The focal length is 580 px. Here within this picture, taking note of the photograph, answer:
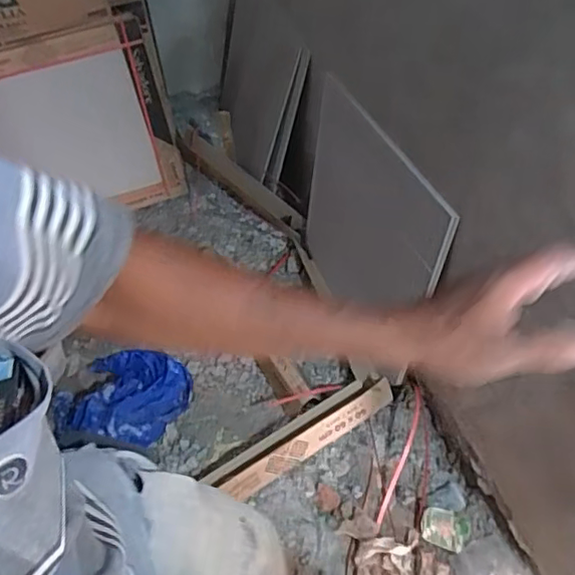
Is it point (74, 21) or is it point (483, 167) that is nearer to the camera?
point (483, 167)

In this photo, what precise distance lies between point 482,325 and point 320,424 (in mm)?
1004

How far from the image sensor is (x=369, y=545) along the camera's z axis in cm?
126.1

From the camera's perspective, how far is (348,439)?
1424 mm

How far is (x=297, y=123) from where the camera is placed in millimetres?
1646

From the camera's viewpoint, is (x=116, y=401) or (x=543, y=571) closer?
(x=543, y=571)

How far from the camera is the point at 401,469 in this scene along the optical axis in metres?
1.37

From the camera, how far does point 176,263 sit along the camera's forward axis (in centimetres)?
42.3

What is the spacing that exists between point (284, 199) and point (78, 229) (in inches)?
59.57

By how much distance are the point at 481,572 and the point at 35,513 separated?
115.9 centimetres

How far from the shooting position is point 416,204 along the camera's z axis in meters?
1.56

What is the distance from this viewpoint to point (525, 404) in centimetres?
101.0

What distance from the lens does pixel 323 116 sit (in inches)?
59.79

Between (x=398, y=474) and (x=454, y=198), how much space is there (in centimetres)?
64.5

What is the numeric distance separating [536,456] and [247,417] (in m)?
0.70

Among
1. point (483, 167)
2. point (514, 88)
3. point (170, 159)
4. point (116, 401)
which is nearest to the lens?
point (514, 88)

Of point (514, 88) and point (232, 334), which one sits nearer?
point (232, 334)

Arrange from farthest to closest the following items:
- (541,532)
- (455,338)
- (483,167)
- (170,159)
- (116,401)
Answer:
(170,159) > (116,401) > (541,532) > (483,167) > (455,338)

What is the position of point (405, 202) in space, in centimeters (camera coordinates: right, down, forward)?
(31.5, -23.0, 156.6)

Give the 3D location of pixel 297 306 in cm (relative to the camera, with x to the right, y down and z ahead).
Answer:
(0.7, 1.3, 43.2)

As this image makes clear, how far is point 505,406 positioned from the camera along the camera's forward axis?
1111 millimetres

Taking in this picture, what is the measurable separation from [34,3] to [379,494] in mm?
1537

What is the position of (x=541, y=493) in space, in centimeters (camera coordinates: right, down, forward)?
(45.6, 36.8, 111.4)
